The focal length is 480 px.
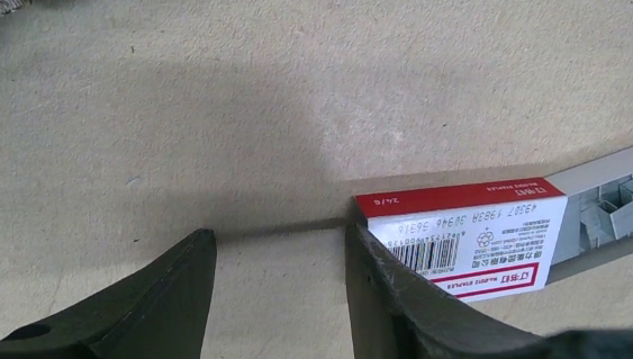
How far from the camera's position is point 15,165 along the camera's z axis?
12.8 centimetres

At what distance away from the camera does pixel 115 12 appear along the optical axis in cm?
11.6

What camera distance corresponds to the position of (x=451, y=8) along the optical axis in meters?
0.135

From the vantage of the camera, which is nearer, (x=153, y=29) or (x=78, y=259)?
(x=153, y=29)

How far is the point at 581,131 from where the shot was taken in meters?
0.165

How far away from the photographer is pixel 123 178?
13.6 cm

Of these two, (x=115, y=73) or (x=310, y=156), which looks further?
(x=310, y=156)

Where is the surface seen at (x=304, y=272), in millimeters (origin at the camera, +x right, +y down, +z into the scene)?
(-4, 31, 166)

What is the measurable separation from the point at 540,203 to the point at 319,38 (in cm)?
8.8

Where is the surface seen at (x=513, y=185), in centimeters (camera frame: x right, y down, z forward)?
(6.6, 0.2, 16.4)

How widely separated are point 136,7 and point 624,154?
0.166m

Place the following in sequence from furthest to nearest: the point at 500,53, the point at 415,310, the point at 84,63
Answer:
1. the point at 500,53
2. the point at 84,63
3. the point at 415,310

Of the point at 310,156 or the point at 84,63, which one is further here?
the point at 310,156

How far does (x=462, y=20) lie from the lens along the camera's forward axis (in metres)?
0.137

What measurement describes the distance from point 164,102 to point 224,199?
3.4cm

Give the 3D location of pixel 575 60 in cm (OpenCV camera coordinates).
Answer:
(8.1, -3.8, 15.1)

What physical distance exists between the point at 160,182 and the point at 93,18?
1.89 inches

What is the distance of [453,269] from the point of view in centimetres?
15.8

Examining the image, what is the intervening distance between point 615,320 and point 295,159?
0.167 metres

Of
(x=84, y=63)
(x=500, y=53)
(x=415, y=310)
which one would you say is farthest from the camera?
(x=500, y=53)

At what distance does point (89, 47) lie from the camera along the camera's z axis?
4.67 inches

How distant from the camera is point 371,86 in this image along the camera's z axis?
0.140 m

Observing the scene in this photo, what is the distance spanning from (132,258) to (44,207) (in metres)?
0.029
